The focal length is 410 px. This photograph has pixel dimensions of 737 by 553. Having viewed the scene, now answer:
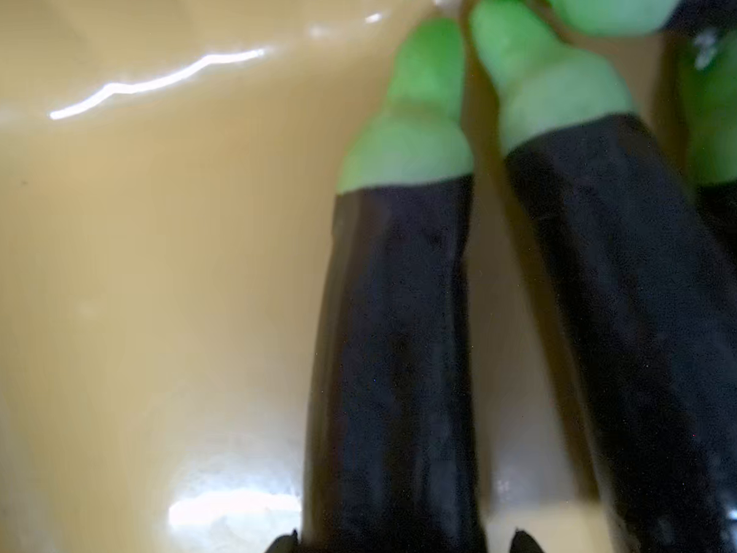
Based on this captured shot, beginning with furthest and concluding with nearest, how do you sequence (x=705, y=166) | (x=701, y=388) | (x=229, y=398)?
(x=229, y=398) > (x=705, y=166) > (x=701, y=388)

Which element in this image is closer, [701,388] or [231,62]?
[701,388]

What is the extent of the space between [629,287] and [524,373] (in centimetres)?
4.3

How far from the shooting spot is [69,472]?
10.9 cm

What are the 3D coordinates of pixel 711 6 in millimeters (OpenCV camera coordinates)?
(58, -43, 71)

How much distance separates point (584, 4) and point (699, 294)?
0.051 metres

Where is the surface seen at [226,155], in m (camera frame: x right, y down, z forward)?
(-0.032, -0.025, 0.100)

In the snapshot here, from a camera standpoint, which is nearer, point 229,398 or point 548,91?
point 548,91

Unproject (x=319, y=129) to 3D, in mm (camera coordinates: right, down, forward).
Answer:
(-11, -31, 99)

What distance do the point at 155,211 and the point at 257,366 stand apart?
4.1cm

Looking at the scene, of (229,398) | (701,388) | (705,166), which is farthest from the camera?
(229,398)

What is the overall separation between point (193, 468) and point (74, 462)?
30 millimetres

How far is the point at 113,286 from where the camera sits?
0.340 ft

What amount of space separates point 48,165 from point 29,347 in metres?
0.041

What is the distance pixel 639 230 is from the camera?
0.067 m

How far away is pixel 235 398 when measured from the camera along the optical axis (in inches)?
4.13

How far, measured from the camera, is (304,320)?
0.103 m

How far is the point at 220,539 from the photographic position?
0.109 m

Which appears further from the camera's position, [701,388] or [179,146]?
[179,146]

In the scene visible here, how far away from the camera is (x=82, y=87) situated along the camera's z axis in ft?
0.330

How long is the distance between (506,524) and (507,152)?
0.090 metres

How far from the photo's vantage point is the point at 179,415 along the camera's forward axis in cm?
10.6

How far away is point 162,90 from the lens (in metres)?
0.099
